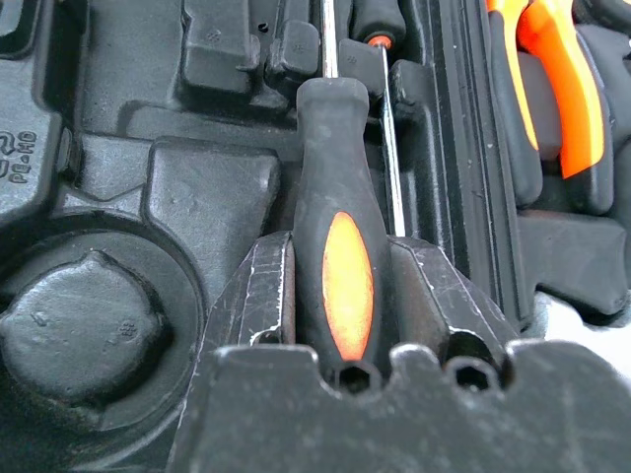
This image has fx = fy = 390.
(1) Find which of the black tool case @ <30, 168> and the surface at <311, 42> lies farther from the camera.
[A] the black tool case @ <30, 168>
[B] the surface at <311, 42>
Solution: [B]
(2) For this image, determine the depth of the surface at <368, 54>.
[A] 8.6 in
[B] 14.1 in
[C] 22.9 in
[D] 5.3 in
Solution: [D]
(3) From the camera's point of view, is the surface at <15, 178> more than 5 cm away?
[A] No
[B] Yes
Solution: [B]
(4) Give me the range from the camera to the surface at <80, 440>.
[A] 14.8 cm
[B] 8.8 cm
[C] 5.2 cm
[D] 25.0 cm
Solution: [B]
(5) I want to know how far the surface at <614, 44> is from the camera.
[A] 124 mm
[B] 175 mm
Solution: [B]
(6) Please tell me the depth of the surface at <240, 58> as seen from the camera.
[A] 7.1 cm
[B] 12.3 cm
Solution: [B]
